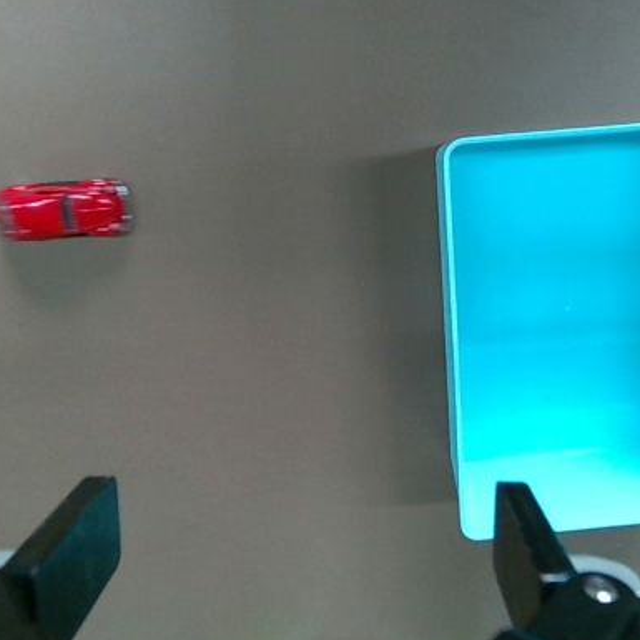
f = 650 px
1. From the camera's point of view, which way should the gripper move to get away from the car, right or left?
right
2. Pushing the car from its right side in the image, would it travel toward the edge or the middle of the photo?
the edge
